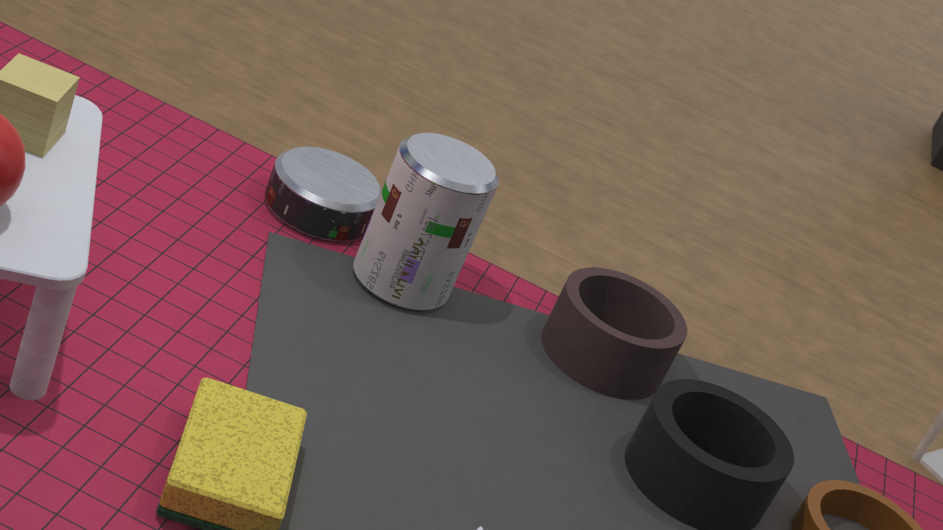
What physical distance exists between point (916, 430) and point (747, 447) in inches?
63.93

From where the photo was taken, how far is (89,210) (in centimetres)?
89.0

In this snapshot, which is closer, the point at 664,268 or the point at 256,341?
the point at 256,341

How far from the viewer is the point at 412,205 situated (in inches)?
41.56

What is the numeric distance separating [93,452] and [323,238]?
31.6 centimetres

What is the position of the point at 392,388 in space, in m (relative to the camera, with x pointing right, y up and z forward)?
(-0.052, -0.081, 1.015)

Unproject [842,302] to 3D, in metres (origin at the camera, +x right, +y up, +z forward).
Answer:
(0.697, -0.070, 2.894)

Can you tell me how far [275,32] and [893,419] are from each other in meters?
1.351

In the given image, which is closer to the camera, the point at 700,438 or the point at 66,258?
the point at 66,258

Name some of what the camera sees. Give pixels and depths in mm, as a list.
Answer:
- block (37,101): 901 mm

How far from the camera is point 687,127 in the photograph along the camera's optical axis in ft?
10.939

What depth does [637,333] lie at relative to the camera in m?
1.166

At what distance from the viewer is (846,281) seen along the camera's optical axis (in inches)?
117.16

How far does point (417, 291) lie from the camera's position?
108.7cm

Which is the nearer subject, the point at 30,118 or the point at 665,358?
the point at 30,118

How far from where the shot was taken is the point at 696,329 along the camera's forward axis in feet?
8.520

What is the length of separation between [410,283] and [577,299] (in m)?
0.121

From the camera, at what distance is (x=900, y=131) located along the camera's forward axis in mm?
3831
